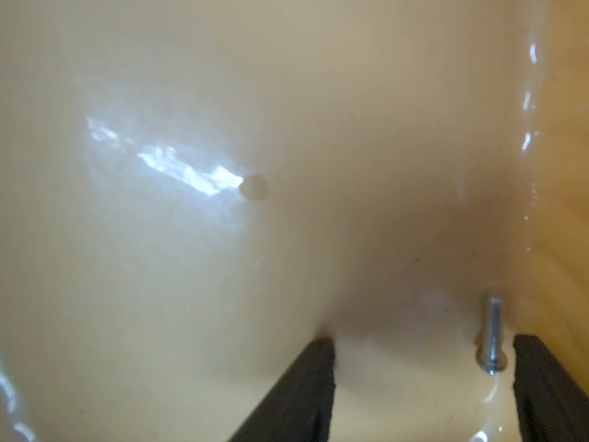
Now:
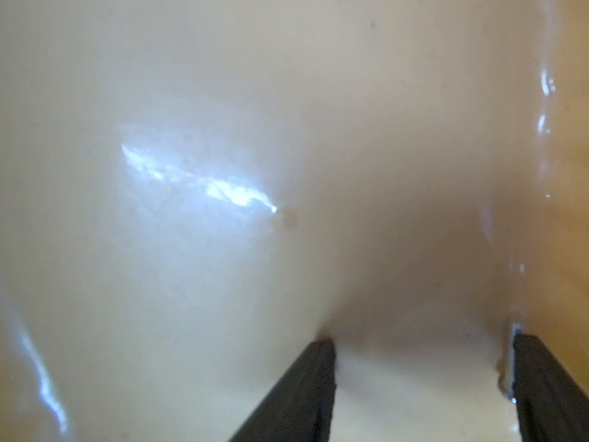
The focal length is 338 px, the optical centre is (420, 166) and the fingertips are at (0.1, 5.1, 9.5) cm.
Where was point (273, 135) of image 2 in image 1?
[241, 98]
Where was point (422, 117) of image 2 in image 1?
[402, 86]
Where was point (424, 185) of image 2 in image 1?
[404, 158]
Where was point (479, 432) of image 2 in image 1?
[452, 404]
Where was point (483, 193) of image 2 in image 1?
[464, 166]
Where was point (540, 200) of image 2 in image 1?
[523, 175]
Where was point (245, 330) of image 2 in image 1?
[212, 306]
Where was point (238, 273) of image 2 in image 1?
[204, 245]
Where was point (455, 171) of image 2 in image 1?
[435, 144]
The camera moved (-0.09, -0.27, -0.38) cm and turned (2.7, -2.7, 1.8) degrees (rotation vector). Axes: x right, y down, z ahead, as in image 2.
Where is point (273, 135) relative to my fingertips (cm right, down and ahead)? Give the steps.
In image 1: (241, 98)
Lens distortion: small, but non-square pixels can throw off triangulation
Depth: about 7.7 cm
Right of the camera = (x - centre x) * depth / focal length = (273 - 420) * 7.7 / 338 = -3.3 cm
Down from the camera = (y - centre y) * depth / focal length = (135 - 166) * 7.7 / 338 = -0.7 cm
Offset = (right, down, depth) - fingertips = (-3.3, -0.7, 7.7) - (0.1, 5.1, 9.5) = (-3.4, -5.8, -1.8) cm
Between the fingers? no
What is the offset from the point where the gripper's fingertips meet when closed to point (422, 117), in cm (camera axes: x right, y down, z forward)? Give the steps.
In image 1: (402, 86)
Lens distortion: small, but non-square pixels can throw off triangulation
Depth: about 8.1 cm
Right of the camera = (x - centre x) * depth / focal length = (422 - 420) * 8.1 / 338 = 0.0 cm
Down from the camera = (y - centre y) * depth / focal length = (117 - 166) * 8.1 / 338 = -1.2 cm
Offset = (right, down, depth) - fingertips = (0.0, -1.2, 8.1) - (0.1, 5.1, 9.5) = (-0.1, -6.3, -1.4) cm
Between the fingers? no
